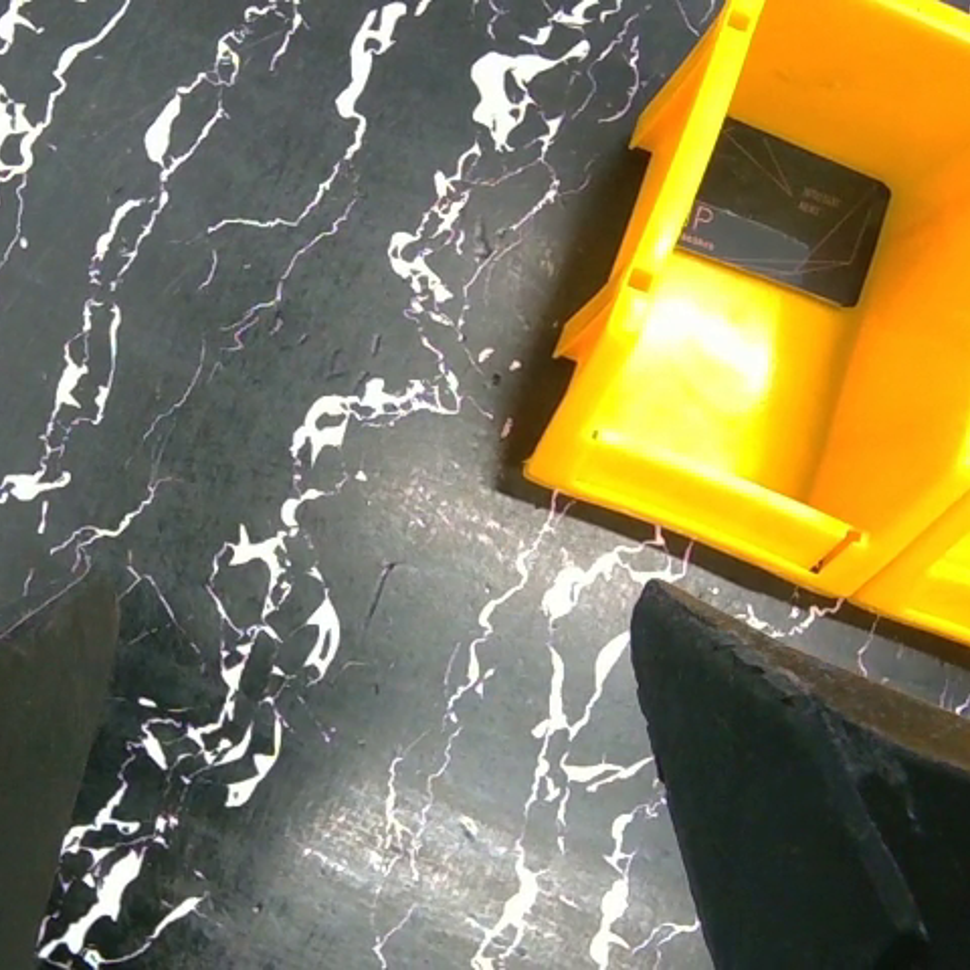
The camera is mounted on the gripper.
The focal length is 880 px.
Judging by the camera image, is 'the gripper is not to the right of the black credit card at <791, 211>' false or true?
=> true
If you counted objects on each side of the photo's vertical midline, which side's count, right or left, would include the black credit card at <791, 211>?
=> right
